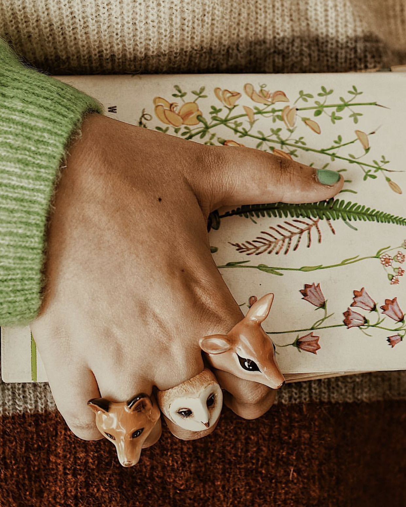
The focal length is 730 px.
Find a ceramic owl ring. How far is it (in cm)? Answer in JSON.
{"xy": [193, 403], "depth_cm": 26.7}
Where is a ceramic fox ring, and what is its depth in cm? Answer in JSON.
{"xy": [128, 425], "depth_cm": 26.4}
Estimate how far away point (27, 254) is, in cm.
26.8
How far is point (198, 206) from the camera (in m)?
0.292
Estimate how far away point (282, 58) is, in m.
0.351
